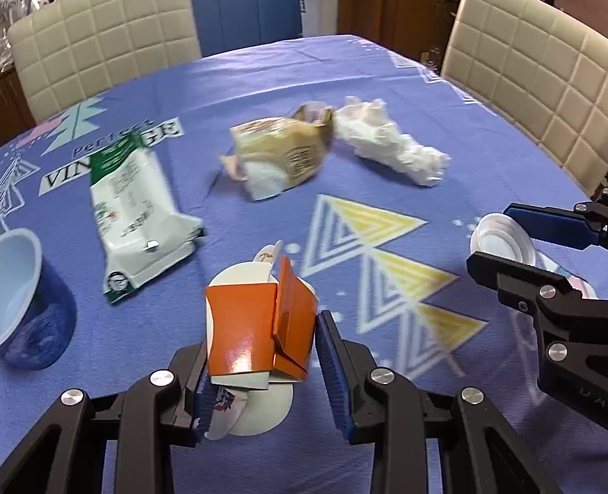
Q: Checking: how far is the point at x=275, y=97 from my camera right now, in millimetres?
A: 310 mm
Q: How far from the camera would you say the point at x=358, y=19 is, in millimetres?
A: 1510 mm
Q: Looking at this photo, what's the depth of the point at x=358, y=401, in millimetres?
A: 73 mm
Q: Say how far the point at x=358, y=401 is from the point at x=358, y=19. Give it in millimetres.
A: 2079 mm
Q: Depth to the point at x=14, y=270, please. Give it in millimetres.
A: 141 mm
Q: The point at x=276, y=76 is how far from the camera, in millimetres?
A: 347 mm
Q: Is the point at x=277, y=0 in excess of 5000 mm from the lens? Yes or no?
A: no
